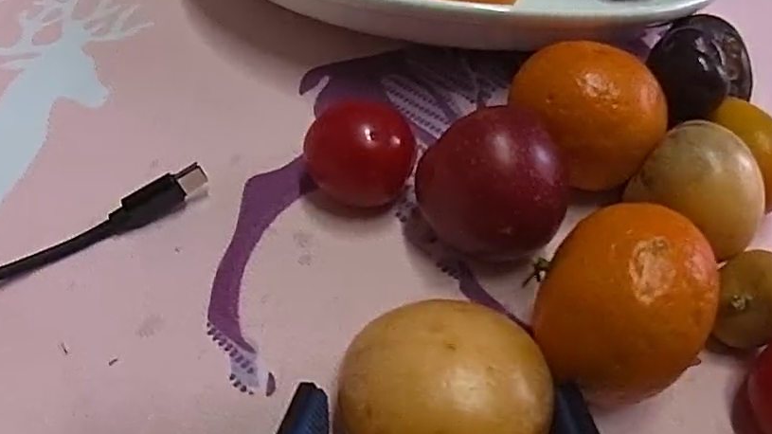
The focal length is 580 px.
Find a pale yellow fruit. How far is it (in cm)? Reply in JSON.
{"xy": [445, 387], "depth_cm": 10.4}
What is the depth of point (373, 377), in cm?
10.7
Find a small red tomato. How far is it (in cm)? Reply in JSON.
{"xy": [361, 147], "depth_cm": 14.7}
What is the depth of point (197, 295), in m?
0.140
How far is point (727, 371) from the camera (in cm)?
14.3
